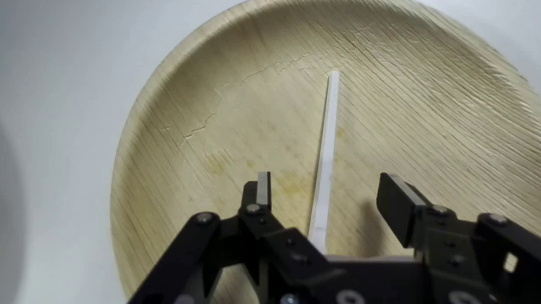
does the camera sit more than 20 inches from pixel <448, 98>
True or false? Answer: False
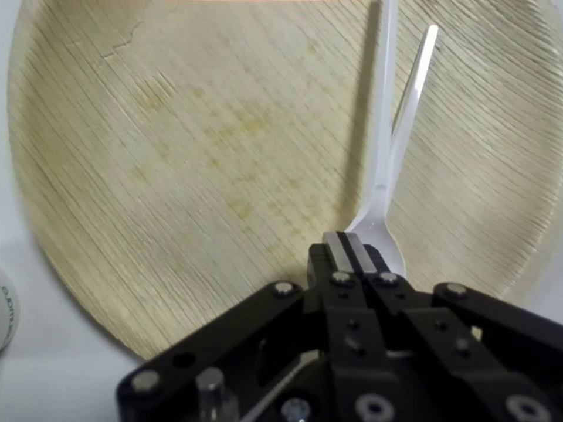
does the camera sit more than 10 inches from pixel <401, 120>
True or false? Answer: False
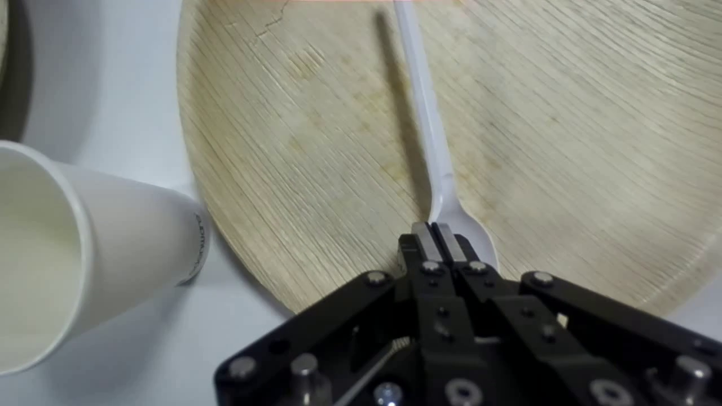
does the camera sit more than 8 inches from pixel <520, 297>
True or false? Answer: False
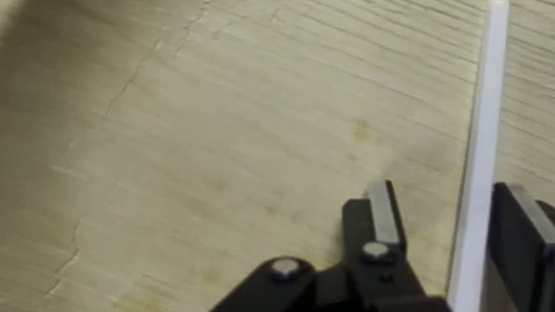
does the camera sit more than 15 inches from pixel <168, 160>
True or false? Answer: False
